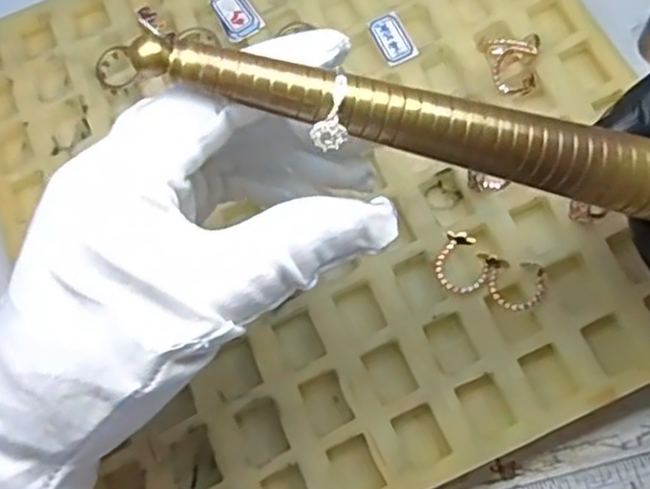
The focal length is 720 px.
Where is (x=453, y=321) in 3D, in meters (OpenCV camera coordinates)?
(0.050, 0.029, 0.279)

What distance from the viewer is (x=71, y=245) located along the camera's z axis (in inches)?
6.97

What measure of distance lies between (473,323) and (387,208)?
10.3cm

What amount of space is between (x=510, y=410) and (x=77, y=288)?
6.36 inches

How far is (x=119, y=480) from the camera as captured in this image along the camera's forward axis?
0.889ft

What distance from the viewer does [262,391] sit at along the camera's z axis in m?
0.27

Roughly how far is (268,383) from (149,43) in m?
0.14

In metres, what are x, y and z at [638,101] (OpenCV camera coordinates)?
(0.094, -0.043, 0.215)

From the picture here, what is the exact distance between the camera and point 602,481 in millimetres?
267

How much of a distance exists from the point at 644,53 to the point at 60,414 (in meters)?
0.28

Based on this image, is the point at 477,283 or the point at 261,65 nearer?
the point at 261,65

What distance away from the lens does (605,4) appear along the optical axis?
1.090ft

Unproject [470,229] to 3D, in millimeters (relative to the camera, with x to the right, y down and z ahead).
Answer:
(57, -6, 283)

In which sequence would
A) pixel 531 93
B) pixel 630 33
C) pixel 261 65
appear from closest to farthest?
pixel 261 65 → pixel 531 93 → pixel 630 33

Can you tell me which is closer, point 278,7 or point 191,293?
point 191,293

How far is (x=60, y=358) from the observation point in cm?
17.9

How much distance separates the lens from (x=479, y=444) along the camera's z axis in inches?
10.26

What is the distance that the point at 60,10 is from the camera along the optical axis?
1.079ft

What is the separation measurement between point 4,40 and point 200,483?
0.22 m

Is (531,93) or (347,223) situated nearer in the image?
(347,223)

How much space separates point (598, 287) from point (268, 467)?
14.0 cm

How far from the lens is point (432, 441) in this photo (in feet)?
0.88

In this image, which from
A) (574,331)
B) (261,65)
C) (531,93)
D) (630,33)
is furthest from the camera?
(630,33)
